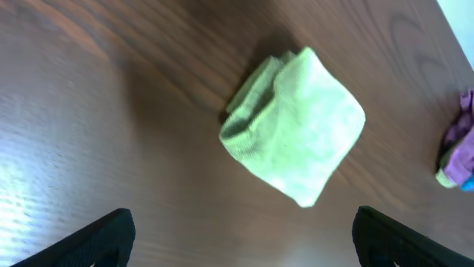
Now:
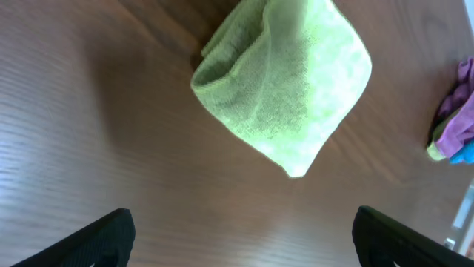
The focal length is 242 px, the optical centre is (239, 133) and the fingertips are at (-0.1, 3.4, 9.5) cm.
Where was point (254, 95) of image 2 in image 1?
[268, 143]
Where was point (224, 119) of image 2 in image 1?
[245, 163]
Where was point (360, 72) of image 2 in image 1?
[354, 120]
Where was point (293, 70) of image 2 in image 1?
[299, 122]
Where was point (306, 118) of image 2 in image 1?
[312, 159]
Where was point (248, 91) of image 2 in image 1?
[263, 141]
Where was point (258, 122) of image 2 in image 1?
[272, 164]
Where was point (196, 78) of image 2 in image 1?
[223, 132]
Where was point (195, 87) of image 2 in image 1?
[222, 140]
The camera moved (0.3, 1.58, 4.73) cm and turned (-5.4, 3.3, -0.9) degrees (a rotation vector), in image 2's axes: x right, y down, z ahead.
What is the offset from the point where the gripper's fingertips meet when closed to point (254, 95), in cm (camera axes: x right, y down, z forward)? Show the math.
In image 1: (268, 143)
Lens distortion: small
Corrected for the turn = (268, 143) rotated by (5.4, -3.3, 0.9) degrees = (254, 121)
Parallax in y = 121 - 95 = 26 px
Pixels from centre = 121 - 133 = -12 px
Depth = (focal length * move down - pixels from centre * move ahead) / parallax = (242 * 1.58 - (-12) * 4.73) / 26 = (382.36 - (-56.76)) / 26 = 439.12 / 26 = 16.9 cm
Right of the camera = (x - centre x) * depth / focal length = (254 - 239) * 16.9 / 242 = 1.0 cm
Down from the camera = (y - centre y) * depth / focal length = (95 - 133) * 16.9 / 242 = -2.7 cm
From the fingertips = (right, down, depth) - fingertips = (1.0, -2.7, 16.9) - (-0.1, 3.4, 9.5) = (1.1, -6.1, 7.4) cm
Between the fingers? no
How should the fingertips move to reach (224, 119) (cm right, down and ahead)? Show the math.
In image 1: (245, 163)
Lens distortion: small
Corrected for the turn = (245, 163) rotated by (5.4, -3.3, 0.9) degrees = (231, 140)
Parallax in y = 140 - 119 = 21 px
Pixels from centre = 140 - 133 = 7 px
Depth = (focal length * move down - pixels from centre * move ahead) / parallax = (242 * 1.58 - 7 * 4.73) / 21 = (382.36 - 33.11) / 21 = 349.25 / 21 = 16.6 cm
Right of the camera = (x - centre x) * depth / focal length = (224 - 239) * 16.6 / 242 = -1.0 cm
Down from the camera = (y - centre y) * depth / focal length = (119 - 133) * 16.6 / 242 = -1.0 cm
From the fingertips = (right, down, depth) - fingertips = (-1.0, -1.0, 16.6) - (-0.1, 3.4, 9.5) = (-0.9, -4.4, 7.1) cm
Between the fingers? no
